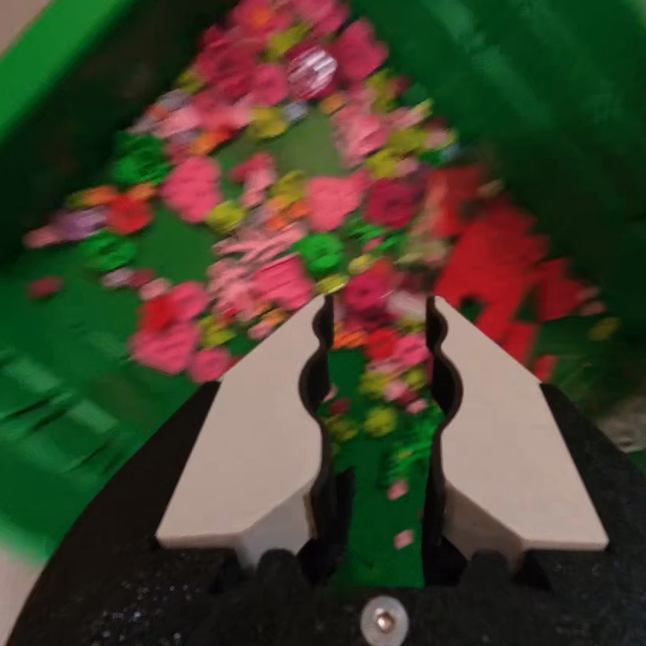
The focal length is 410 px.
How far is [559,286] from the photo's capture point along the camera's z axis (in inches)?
8.17

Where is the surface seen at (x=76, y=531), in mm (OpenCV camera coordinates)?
(-37, 33, 68)

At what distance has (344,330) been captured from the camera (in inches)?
7.93

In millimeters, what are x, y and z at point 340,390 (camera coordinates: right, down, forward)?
(11, 36, 208)

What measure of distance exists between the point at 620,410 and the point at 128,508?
0.218m

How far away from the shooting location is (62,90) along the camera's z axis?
152 millimetres

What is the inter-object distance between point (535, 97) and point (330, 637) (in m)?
0.177

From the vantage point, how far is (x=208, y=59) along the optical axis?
18.0cm

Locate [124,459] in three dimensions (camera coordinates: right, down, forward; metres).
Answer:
(-0.064, 0.047, 0.146)

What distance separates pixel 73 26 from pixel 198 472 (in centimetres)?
14.9

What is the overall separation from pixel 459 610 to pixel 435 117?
20.5 centimetres

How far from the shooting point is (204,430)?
0.084 metres

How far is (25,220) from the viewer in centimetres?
18.5

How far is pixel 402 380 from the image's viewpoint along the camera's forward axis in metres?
0.208

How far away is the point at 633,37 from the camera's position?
10.7cm

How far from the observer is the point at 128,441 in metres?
0.154
